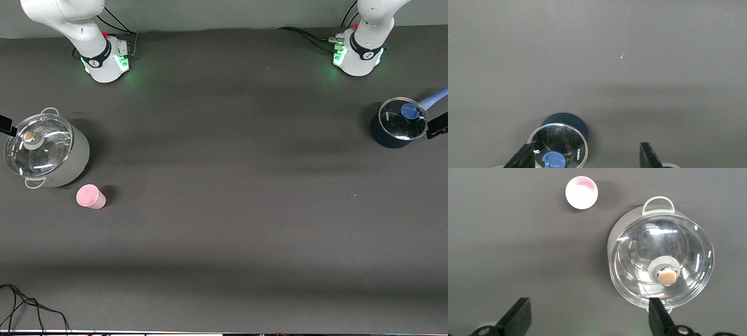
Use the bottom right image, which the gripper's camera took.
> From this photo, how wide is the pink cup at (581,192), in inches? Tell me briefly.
A grasp on the pink cup at (581,192) requires a jaw opening of about 3.1 in.
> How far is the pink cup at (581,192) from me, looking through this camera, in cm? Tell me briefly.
The camera is separated from the pink cup at (581,192) by 52.2 cm.
